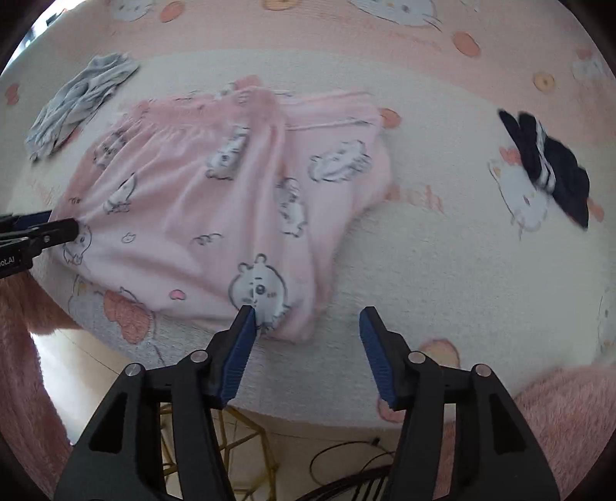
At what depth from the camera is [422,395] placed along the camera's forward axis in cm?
6.2

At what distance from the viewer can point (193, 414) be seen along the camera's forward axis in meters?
0.056

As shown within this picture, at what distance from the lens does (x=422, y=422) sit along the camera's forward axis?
0.050m
